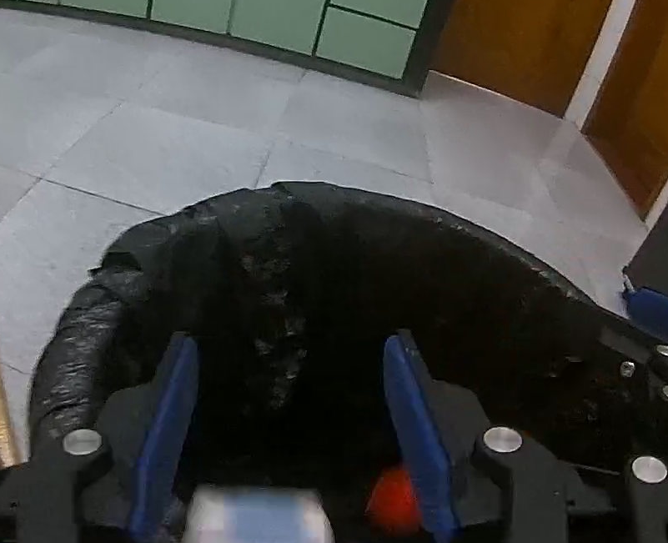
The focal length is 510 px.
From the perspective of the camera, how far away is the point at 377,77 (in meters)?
1.967

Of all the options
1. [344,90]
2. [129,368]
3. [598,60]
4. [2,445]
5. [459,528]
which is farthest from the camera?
[598,60]

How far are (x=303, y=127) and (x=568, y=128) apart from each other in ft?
5.213

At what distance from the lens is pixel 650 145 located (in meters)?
1.956

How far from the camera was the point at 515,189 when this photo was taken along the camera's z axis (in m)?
1.656

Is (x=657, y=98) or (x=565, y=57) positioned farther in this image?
(x=565, y=57)

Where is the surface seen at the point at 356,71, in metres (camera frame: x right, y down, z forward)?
(0.100, -0.802, 1.956)

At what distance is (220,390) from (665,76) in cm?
242.3

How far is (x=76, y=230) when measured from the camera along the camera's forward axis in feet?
3.178

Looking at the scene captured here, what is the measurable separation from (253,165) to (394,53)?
93.6cm

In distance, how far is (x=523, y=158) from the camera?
187.6cm

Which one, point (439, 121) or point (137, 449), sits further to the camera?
point (439, 121)

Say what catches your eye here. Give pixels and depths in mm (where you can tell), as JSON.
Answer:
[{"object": "blue-and-white paper cup", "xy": [258, 536]}, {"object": "black-lined trash bin", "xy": [291, 203], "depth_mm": 304}, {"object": "red plastic wad", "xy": [395, 499]}]

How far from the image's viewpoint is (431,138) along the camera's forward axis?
1773 millimetres

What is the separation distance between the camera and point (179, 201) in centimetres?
113.3

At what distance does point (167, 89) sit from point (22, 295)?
965 millimetres

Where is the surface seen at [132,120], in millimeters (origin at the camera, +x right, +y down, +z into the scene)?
(-577, -426, 1340)

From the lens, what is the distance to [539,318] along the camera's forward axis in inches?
13.00
